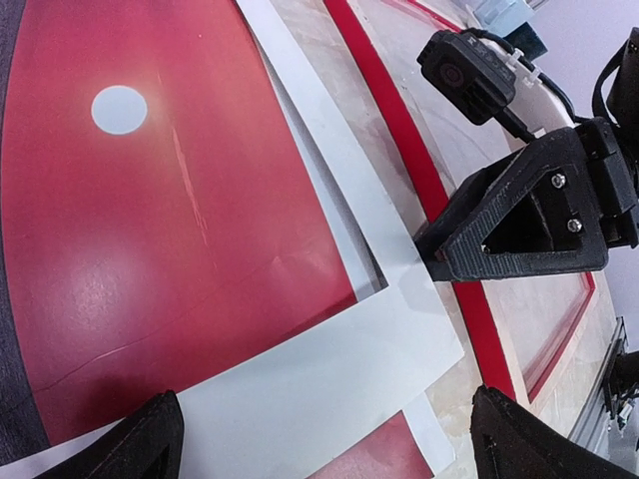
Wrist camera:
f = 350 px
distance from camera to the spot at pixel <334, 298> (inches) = 5.8
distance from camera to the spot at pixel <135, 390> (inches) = 3.7
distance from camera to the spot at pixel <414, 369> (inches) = 6.2
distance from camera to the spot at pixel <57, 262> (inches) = 3.6
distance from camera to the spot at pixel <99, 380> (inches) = 3.5
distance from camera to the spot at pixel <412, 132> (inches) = 8.5
